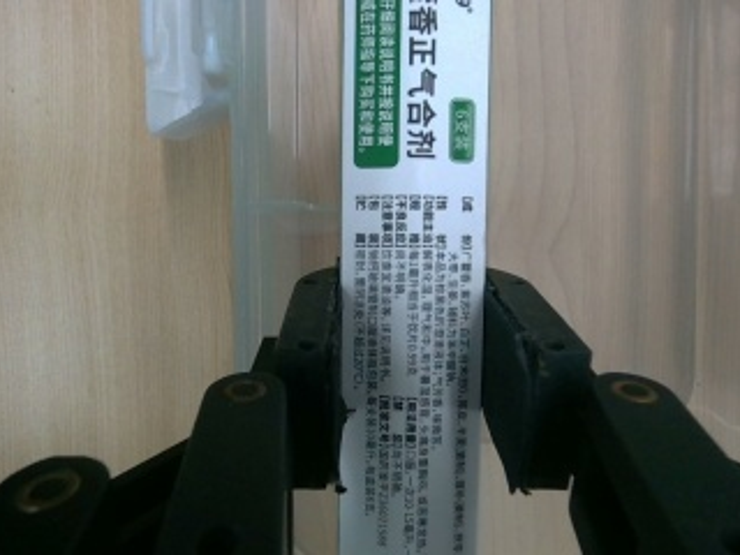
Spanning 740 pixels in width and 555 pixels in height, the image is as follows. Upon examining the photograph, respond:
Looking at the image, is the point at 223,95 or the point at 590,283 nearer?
the point at 223,95

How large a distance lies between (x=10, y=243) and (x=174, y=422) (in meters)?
0.10

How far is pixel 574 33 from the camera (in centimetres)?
21.8

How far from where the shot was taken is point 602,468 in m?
0.07

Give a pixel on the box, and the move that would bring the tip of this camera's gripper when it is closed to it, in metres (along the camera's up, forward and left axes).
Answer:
(415,232), offset (0.015, -0.019, -0.001)

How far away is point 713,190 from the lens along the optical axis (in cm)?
22.3

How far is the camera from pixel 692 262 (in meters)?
0.22

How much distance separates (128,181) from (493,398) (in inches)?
7.07

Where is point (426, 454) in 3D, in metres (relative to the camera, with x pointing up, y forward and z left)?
(-0.034, 0.096, -0.011)

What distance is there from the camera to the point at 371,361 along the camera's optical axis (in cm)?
9.5

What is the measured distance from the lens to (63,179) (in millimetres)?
204

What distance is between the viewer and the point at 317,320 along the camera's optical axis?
83 millimetres

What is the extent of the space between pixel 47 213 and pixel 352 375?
0.574 ft

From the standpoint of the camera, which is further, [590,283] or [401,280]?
[590,283]

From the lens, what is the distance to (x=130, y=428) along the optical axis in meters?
0.21

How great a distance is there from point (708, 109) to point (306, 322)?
22.8 cm

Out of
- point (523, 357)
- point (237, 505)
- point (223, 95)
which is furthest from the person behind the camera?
point (223, 95)

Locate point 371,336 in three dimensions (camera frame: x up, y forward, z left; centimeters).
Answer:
(-1.1, 9.5, 0.0)
